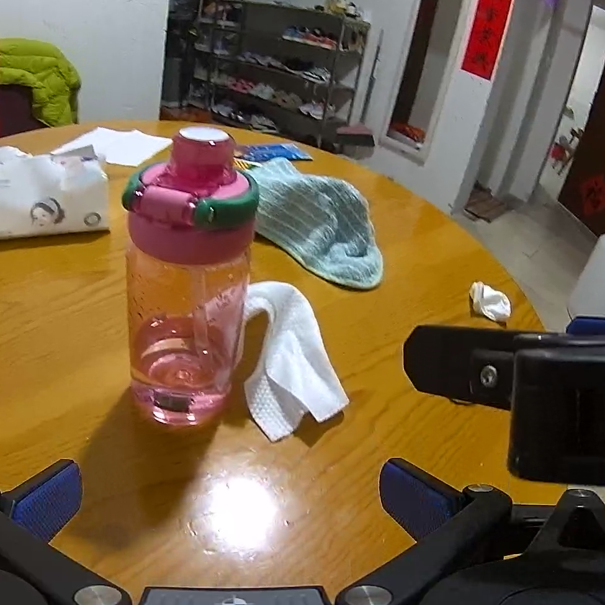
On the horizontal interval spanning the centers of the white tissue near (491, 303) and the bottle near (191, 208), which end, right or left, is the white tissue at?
Right
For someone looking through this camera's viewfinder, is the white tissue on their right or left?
Right
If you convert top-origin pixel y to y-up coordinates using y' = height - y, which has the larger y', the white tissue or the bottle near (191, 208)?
The bottle
